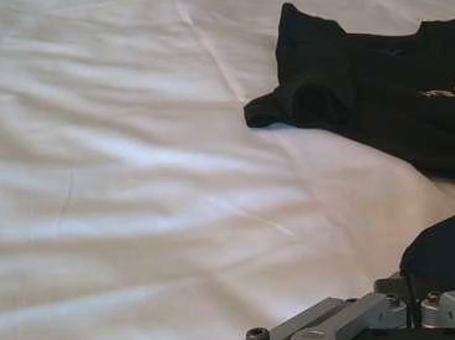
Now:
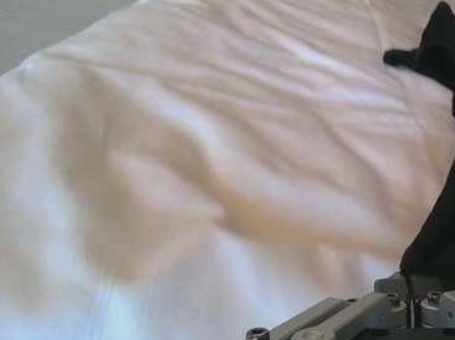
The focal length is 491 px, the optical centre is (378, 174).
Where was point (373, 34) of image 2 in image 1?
[215, 75]
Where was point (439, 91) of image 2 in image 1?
[334, 145]
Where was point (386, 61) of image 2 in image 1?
[250, 124]
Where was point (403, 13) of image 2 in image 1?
[237, 22]
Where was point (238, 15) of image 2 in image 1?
[15, 117]
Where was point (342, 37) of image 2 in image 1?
[178, 96]
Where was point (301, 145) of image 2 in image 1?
out of view
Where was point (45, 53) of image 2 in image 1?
out of view
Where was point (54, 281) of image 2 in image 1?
out of view
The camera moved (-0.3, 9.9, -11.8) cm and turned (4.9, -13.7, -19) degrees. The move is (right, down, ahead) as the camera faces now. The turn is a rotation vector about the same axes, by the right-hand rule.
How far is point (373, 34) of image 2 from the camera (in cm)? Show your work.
Same point in image 1: (215, 75)
Lens distortion: small
With the camera's turn undone = (215, 75) rotated by (-4.9, 13.7, 19) degrees = (369, 95)
Disparity in y = 95 - 34 = 61 px
Pixels from centre = 95 - 174 = -79 px
Depth = (focal length · move down - pixels from centre · move ahead) / disparity = (491 · 9.9 - (-79) · (-11.8)) / 61 = (4860.9 - 932.2) / 61 = 3928.7 / 61 = 64.4 cm
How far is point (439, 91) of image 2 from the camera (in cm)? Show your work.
Same point in image 1: (334, 145)
Lens distortion: small
With the camera's turn undone = (334, 145) rotated by (-4.9, 13.7, 19) degrees = (455, 193)
Disparity in y = 193 - 91 = 102 px
Pixels from centre = 193 - 174 = 19 px
Depth = (focal length · move down - pixels from centre · move ahead) / disparity = (491 · 9.9 - 19 · (-11.8)) / 102 = (4860.9 - (-224.2)) / 102 = 5085.1 / 102 = 49.9 cm
